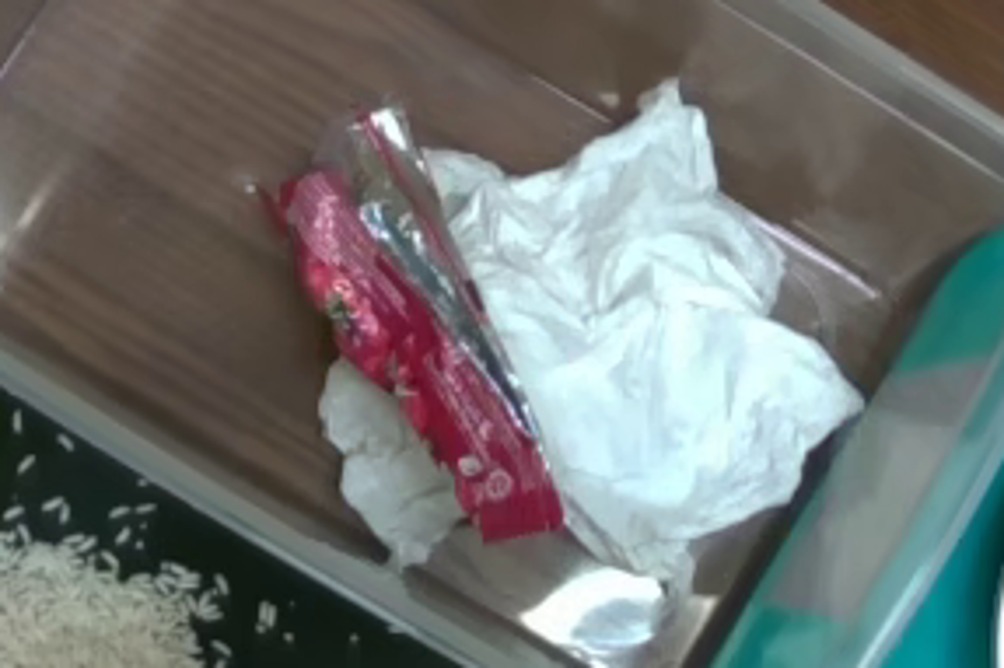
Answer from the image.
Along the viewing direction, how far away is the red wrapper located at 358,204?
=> 12.7 inches
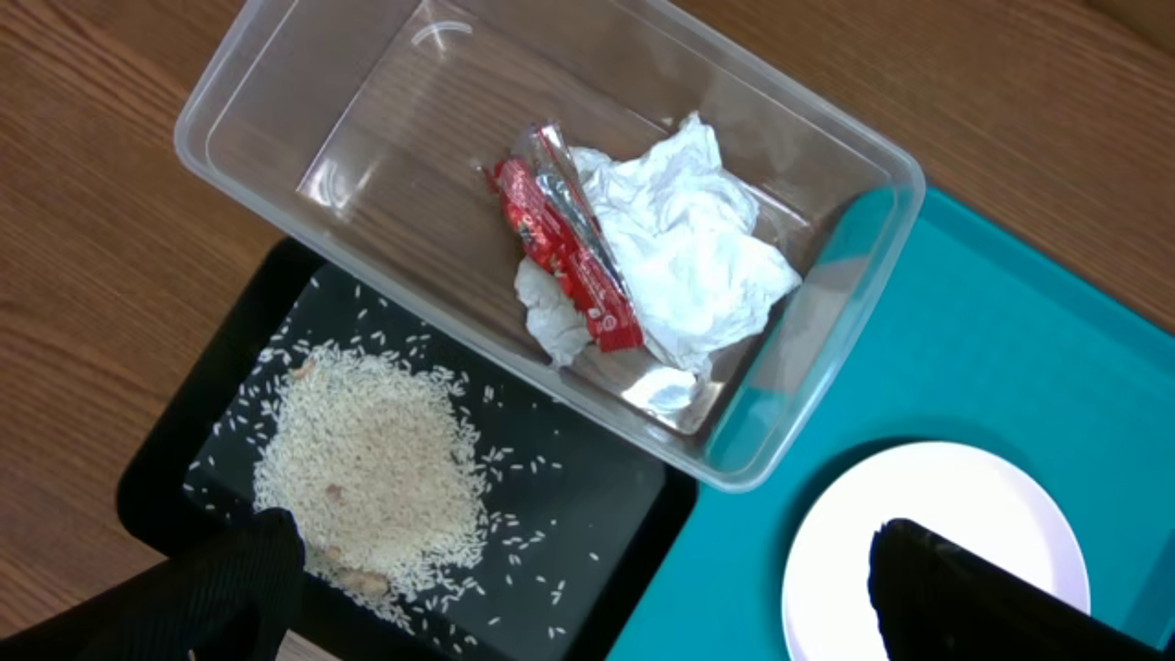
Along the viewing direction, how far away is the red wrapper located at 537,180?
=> 12.7 inches
